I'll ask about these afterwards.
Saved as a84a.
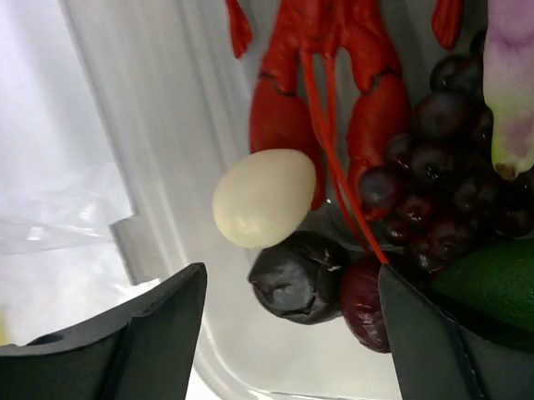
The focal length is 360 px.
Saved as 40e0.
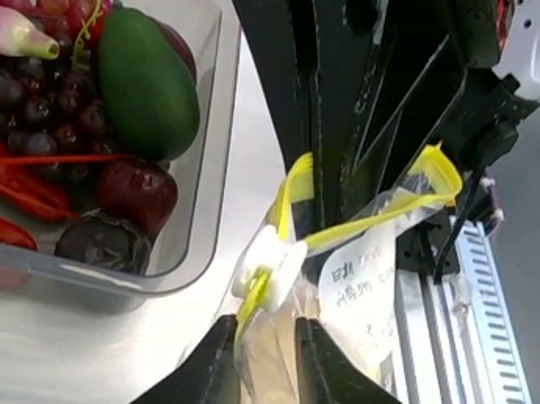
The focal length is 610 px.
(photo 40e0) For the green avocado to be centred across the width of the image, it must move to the right.
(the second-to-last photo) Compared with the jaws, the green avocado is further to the right in the image.
